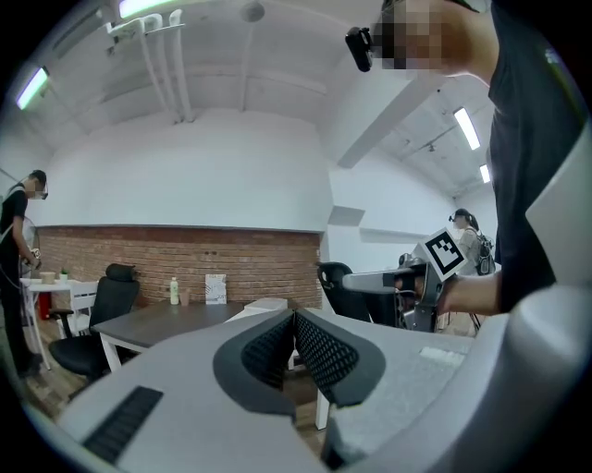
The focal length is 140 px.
What distance is the surface at (x=289, y=140) from the camera at?
A. 1.6 metres B. 0.7 metres C. 1.0 metres D. 2.5 metres
A
How far is the surface at (x=298, y=110) from me, looking through this camera?
A. 2.5 metres B. 1.6 metres
B
How far from the camera would you say the surface at (x=265, y=109) is?
A. 0.9 metres B. 2.9 metres C. 1.6 metres
C
How much distance lies between the surface at (x=417, y=199) and the surface at (x=265, y=109), point to point?
A. 3.2 metres B. 5.1 metres
A
Which one is closer up, the surface at (x=177, y=180) or the surface at (x=417, y=199)?
A. the surface at (x=177, y=180) B. the surface at (x=417, y=199)
A
Is the surface at (x=168, y=261) in excess of 0.6 metres from the lens?
A. Yes B. No
A
What's the straight distance from the surface at (x=168, y=261) over to the surface at (x=357, y=213)?
A. 2.0 metres B. 1.4 metres
A
